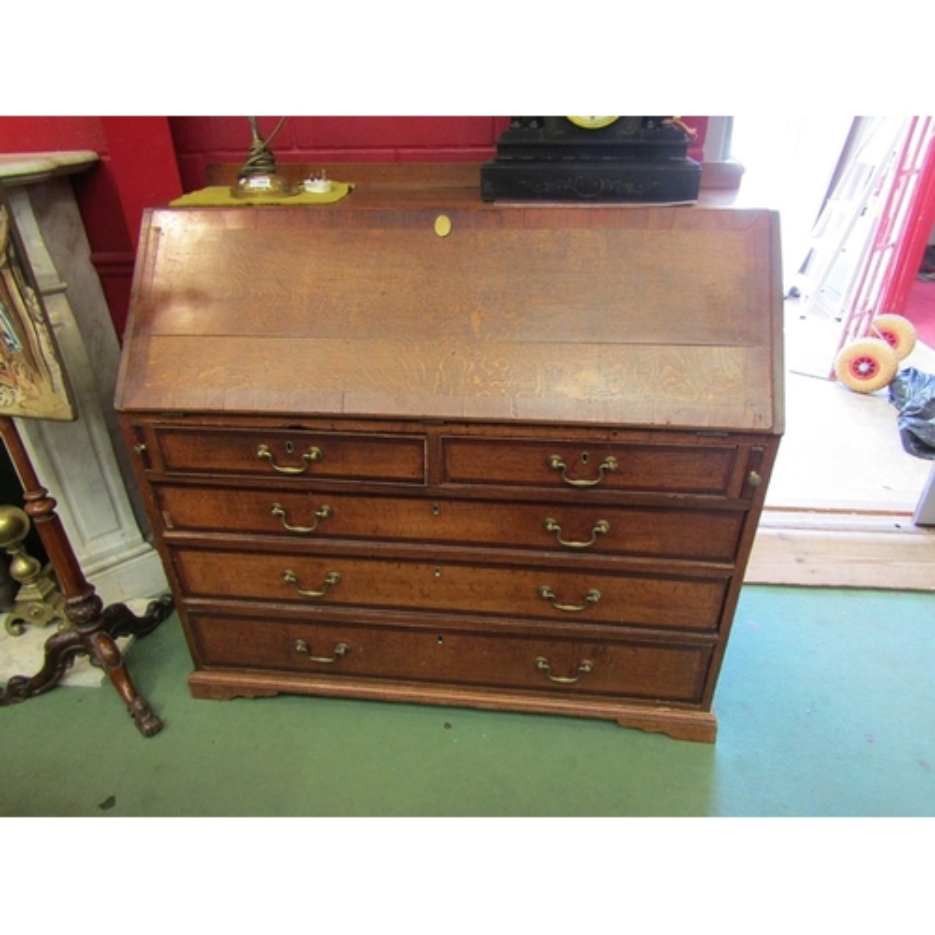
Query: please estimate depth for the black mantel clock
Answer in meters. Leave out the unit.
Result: 1.35
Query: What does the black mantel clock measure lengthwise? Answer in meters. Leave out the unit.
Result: 0.39
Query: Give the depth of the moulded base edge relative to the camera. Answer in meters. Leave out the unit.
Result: 1.60
